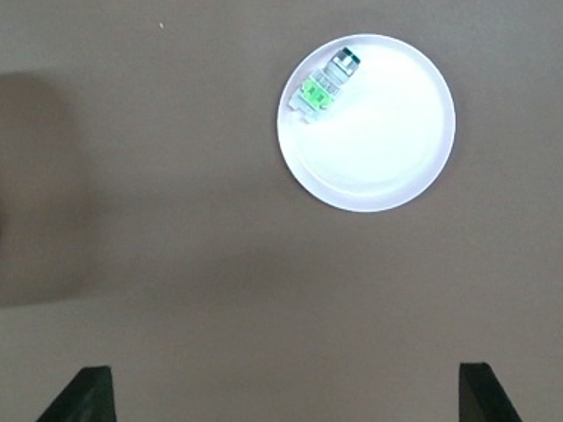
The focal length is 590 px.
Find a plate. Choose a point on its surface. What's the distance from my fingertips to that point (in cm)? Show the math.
Where the fingertips would meet: at (287, 376), depth ≈ 16.4 cm
Plate: at (374, 152), depth ≈ 62.1 cm
Ahead = object depth - fingertip depth = 62.1 - 16.4 = 45.7 cm
Right of the fingertips ≈ 6.2 cm
Down from the fingertips ≈ -7.1 cm
Total distance = √(ahead² + right² + down²) = √(45.7² + 6.2² + (-7.1)²) = 46.7 cm
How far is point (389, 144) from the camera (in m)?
0.619
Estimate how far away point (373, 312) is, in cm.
64.5
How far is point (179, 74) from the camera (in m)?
0.622
